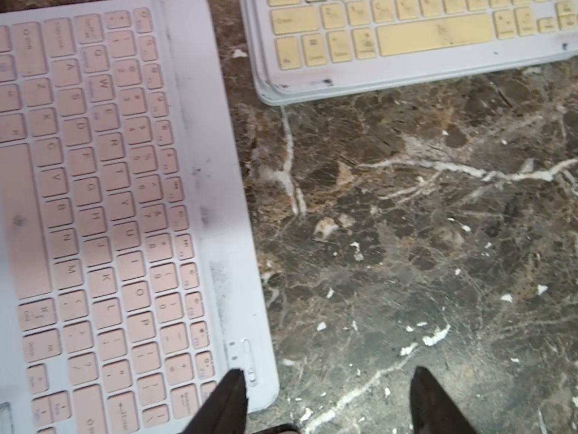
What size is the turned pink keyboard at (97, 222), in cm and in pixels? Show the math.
Actual span: about 23.0 cm
Edges: (65, 17), (131, 432)
Span in the image = sqrt((131 - 65)^2 + (432 - 17)^2) = 420 px
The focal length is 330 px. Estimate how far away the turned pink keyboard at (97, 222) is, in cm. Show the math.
Distance from the camera = focal length * actual span / span in the image = 330 * 23.0 / 420 = 18.1 cm
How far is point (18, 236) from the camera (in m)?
0.18
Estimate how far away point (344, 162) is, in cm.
22.0
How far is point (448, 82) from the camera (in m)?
0.23
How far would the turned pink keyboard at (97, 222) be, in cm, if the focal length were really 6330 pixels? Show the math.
Distance from the camera = focal length * actual span / span in the image = 6330 * 23.0 / 420 = 346.6 cm
